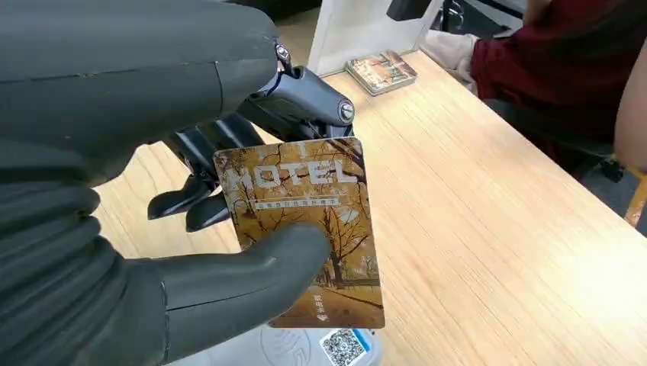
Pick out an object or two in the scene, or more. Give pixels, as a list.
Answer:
- hotel key card (305, 216)

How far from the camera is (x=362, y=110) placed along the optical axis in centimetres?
36.6
